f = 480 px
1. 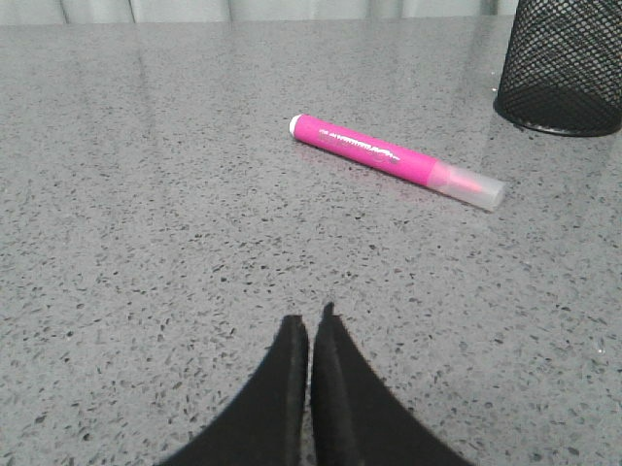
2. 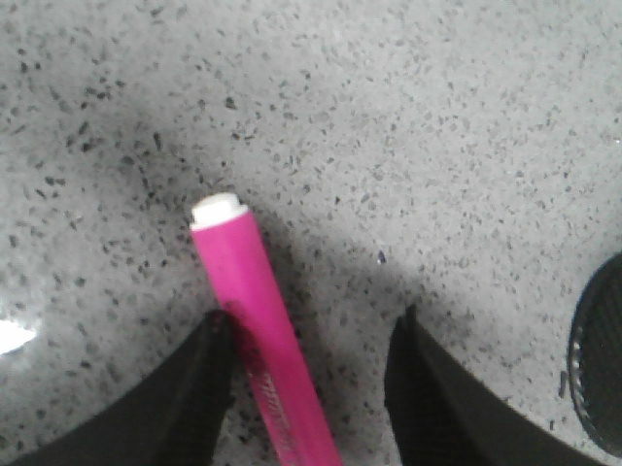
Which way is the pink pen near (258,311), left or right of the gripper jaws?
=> left
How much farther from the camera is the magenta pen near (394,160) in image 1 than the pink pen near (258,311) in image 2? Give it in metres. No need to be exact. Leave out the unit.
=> 0.14
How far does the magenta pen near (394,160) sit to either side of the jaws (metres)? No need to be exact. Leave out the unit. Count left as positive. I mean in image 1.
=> -0.05
